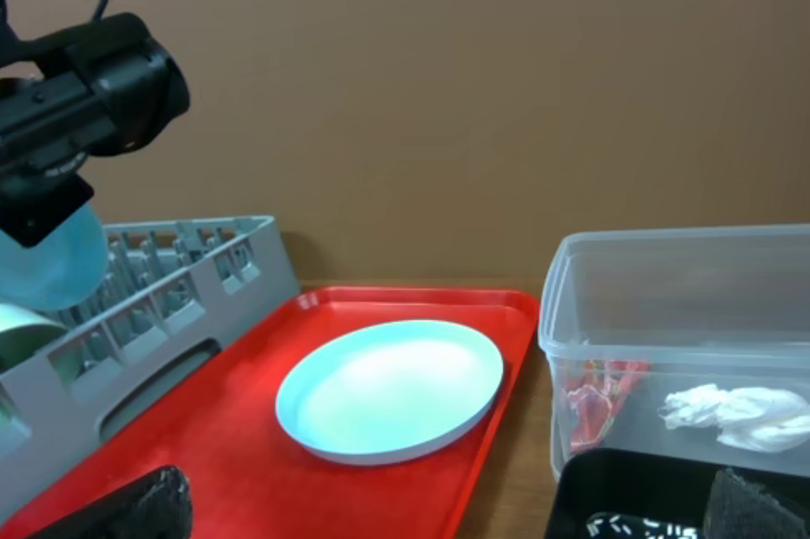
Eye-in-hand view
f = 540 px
The plate seen at [389, 392] is located thirty-six centimetres from the end effector's fingertips.
